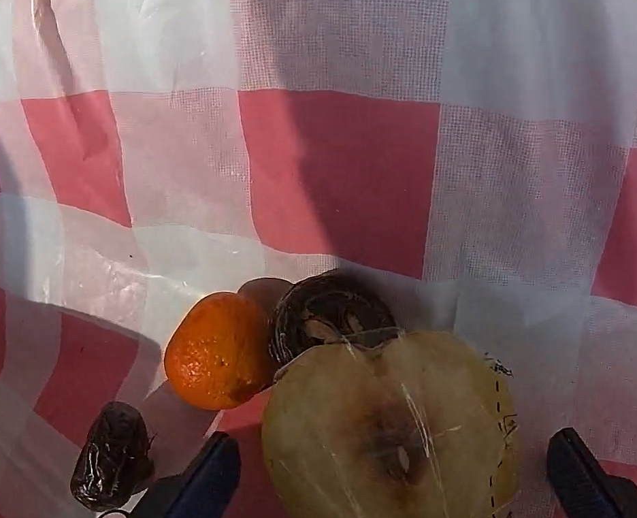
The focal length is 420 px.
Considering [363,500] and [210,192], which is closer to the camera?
[363,500]

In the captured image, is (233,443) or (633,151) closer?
(633,151)

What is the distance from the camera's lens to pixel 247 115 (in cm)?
11.7

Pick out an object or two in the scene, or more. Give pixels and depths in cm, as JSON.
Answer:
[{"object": "dark round wrapped fruit", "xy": [326, 312], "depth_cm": 12.3}, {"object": "date", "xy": [111, 461], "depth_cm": 11.0}, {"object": "table", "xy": [530, 172], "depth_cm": 9.8}, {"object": "mandarin", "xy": [217, 352], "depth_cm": 12.4}]

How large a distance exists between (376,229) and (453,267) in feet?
0.087

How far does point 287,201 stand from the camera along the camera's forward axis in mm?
131

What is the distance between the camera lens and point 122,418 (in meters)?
0.117

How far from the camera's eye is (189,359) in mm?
124

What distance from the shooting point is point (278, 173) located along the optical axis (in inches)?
4.95

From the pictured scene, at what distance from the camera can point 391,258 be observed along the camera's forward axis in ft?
0.424

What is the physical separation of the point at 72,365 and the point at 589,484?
214 millimetres

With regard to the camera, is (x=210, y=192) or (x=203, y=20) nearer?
(x=203, y=20)

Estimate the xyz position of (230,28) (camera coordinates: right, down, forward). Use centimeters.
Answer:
(-2.6, -6.3, 10.1)

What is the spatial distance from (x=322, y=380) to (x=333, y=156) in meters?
0.061

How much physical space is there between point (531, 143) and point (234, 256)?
4.15 inches

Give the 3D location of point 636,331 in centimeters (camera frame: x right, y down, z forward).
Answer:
(10.3, 2.1, 10.7)

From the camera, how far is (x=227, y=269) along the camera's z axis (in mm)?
156

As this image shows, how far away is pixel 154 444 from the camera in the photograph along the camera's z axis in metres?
0.139
